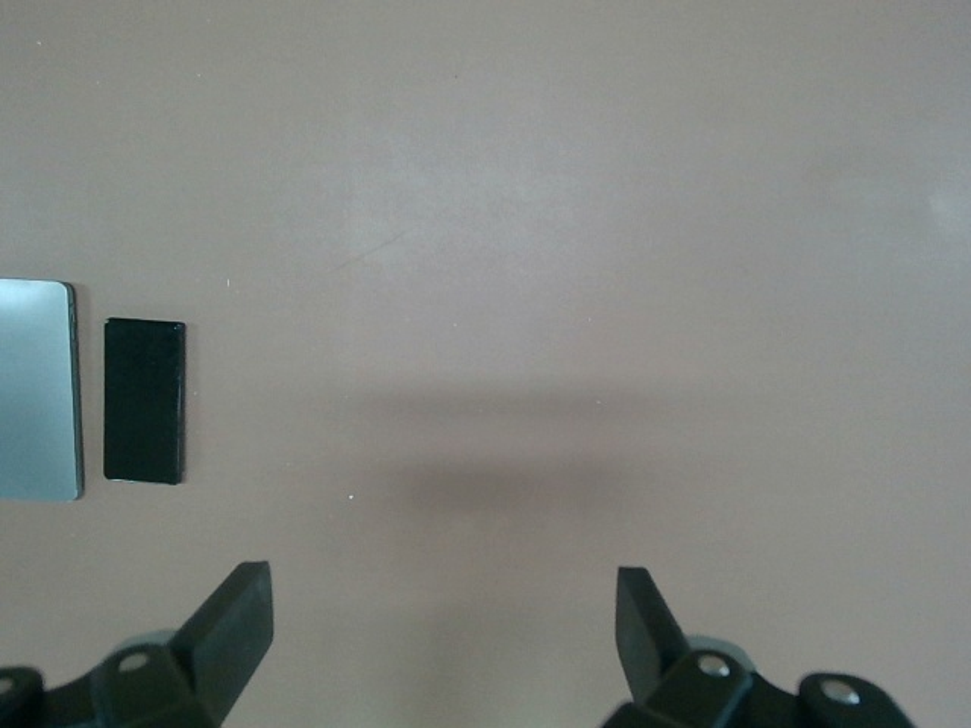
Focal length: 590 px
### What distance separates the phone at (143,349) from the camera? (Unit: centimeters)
54.9 centimeters.

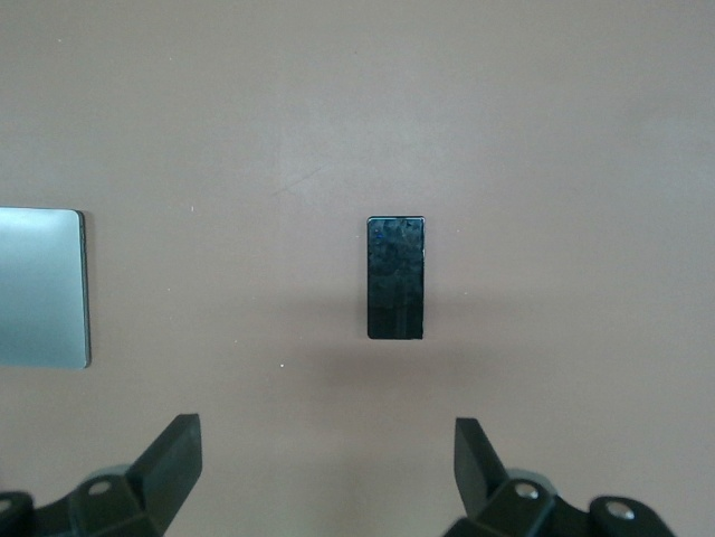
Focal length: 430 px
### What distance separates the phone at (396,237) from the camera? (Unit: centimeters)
53.8 centimeters.

